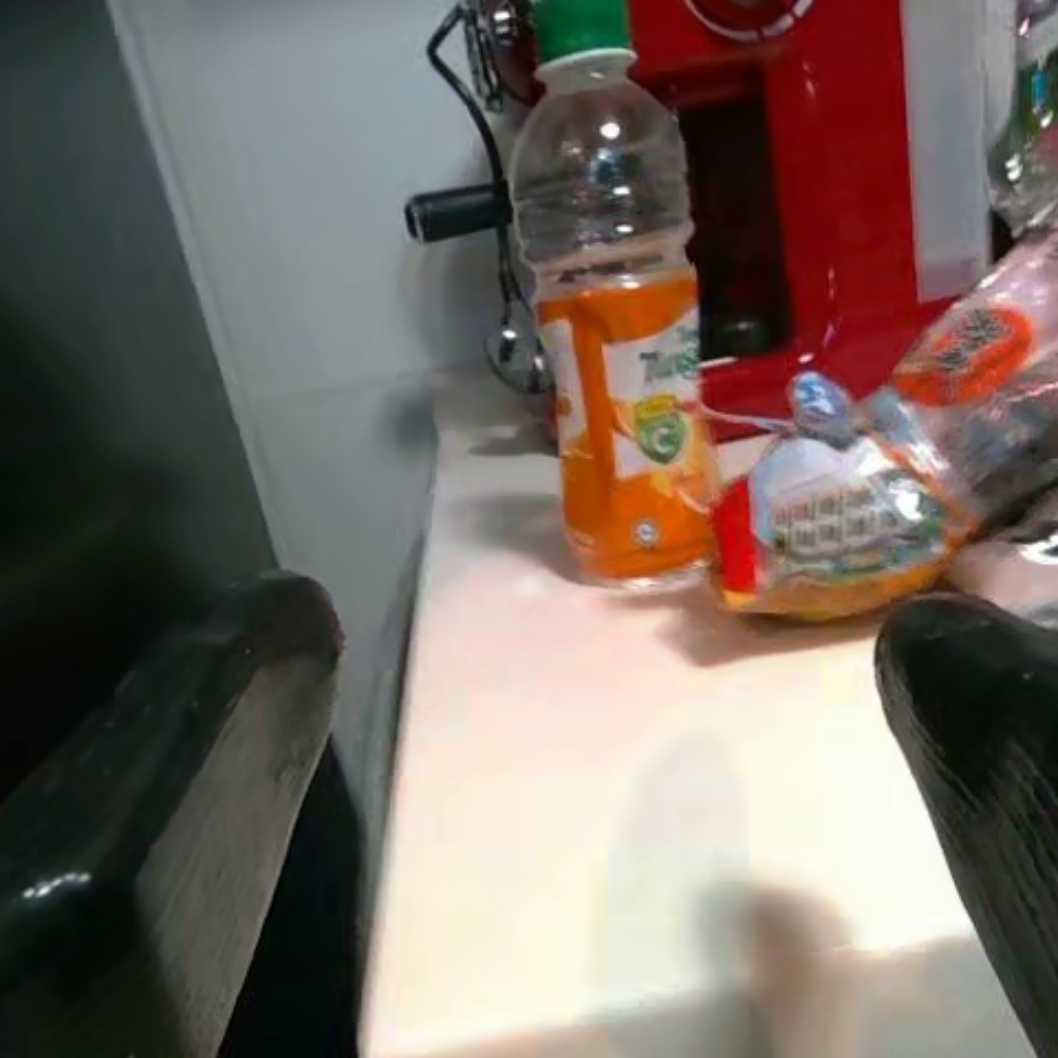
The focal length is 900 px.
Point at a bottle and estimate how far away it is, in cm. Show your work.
Position in the image: (618, 329)
Edges: (532, 300), (697, 283)
Span in the image = √((697 − 532)² + (300 − 283)²) = 166 px
Physical span ≈ 5.3 cm
Depth = focal length × physical span ÷ span in the image = 900 × 5.3 ÷ 166 = 28.7 cm
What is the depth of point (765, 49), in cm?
43.0
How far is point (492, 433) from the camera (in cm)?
58.8
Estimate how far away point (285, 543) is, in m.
0.702
